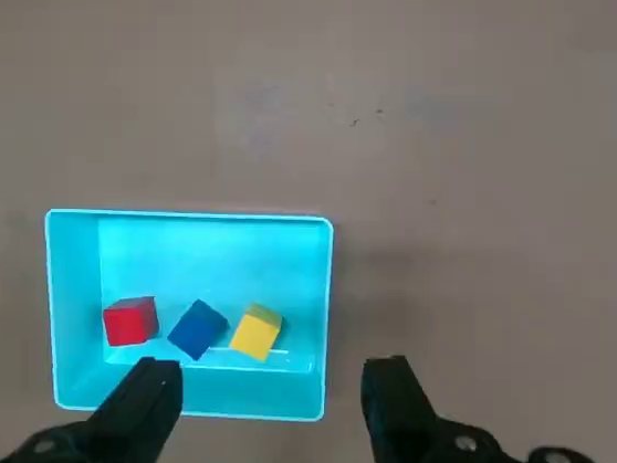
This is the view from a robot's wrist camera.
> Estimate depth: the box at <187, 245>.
Estimated at 56.9 centimetres.
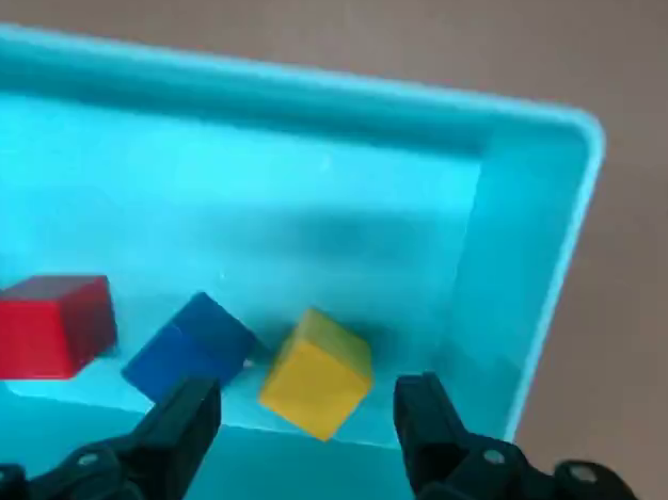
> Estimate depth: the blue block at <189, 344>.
Estimated at 23.2 centimetres.
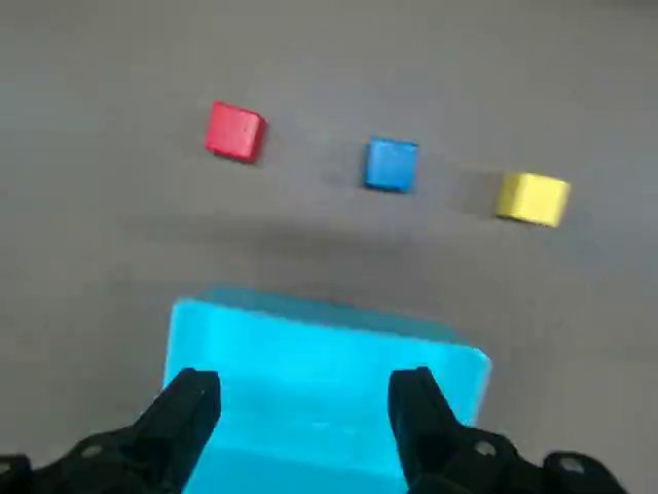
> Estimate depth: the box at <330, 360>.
Estimated at 50.4 centimetres.
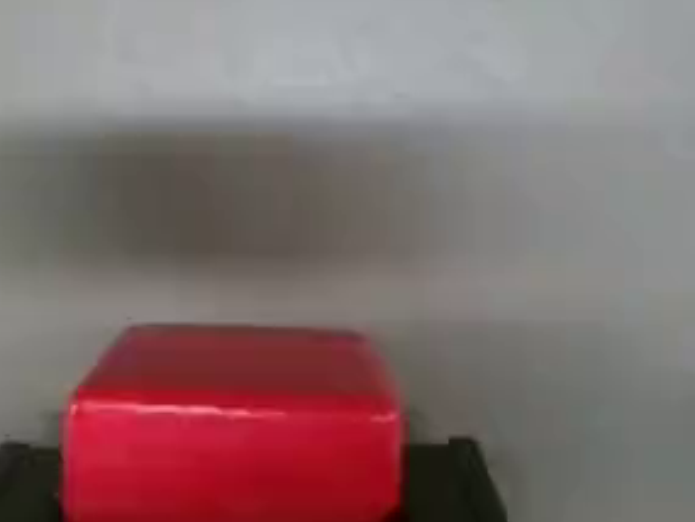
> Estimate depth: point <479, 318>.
Estimated at 18.9 centimetres.
